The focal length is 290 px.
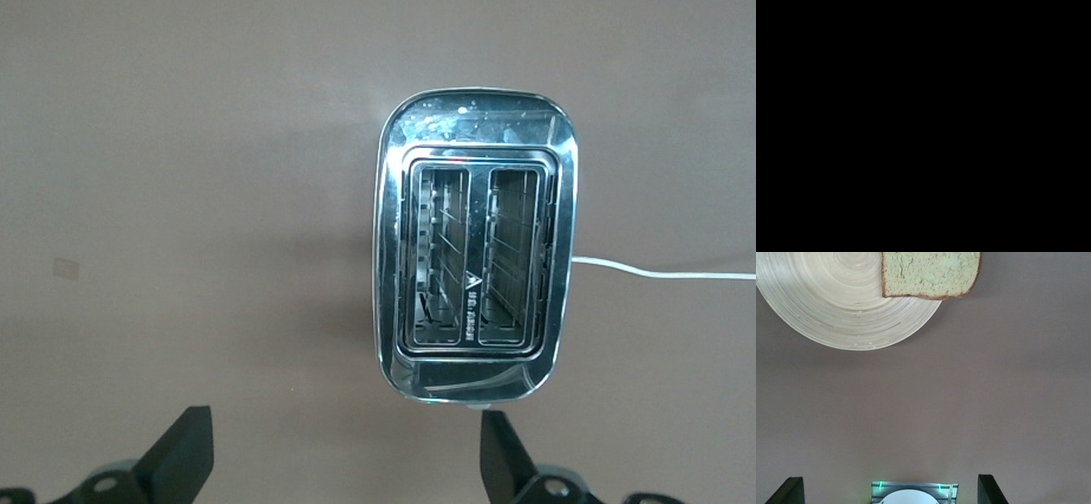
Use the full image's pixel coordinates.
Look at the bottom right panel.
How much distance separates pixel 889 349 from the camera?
20.20 inches

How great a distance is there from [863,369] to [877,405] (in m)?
0.078

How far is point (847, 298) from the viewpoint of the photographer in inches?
18.46

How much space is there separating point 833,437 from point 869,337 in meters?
0.241

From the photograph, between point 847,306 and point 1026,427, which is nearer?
point 847,306

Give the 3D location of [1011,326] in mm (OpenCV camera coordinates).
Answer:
(148, -87, 499)

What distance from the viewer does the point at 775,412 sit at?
0.560m

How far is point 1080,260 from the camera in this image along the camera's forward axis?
1.489 feet

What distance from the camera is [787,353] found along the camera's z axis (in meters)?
0.508

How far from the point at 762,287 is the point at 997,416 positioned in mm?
468

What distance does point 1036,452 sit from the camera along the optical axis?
2.055ft

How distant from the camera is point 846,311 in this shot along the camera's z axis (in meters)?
0.476

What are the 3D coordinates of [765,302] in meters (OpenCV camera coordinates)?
(-0.261, -0.125, 0.467)

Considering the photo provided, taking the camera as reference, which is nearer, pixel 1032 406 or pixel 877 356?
pixel 877 356

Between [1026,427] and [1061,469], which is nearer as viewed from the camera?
[1026,427]

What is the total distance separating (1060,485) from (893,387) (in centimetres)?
44.5

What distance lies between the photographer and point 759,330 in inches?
19.17
